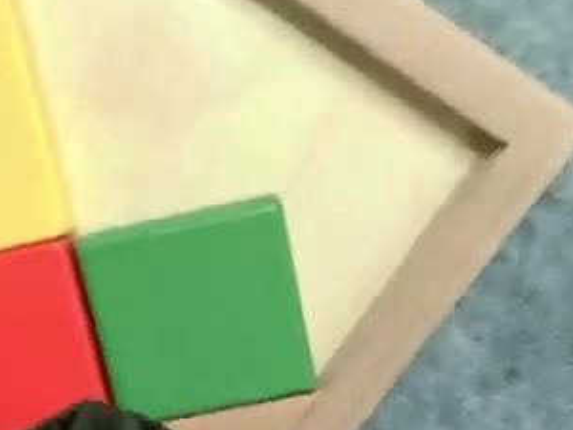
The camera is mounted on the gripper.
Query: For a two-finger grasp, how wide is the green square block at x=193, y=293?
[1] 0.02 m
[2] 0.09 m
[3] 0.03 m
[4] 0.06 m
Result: [3]
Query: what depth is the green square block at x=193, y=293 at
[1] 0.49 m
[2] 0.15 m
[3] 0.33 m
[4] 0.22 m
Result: [2]
